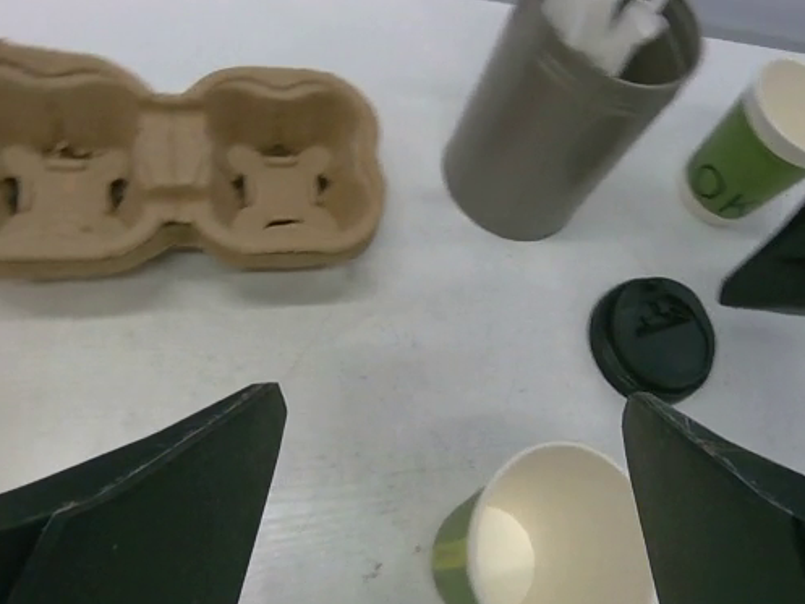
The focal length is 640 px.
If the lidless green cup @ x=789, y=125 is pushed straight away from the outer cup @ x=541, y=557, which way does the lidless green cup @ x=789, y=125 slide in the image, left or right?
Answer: right
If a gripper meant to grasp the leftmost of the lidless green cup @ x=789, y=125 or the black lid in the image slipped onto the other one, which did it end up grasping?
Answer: the lidless green cup
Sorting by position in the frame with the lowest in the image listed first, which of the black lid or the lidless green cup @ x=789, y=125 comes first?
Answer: the black lid
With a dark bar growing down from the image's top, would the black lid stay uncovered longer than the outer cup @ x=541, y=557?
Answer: no
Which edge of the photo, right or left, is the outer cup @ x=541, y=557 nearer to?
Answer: right
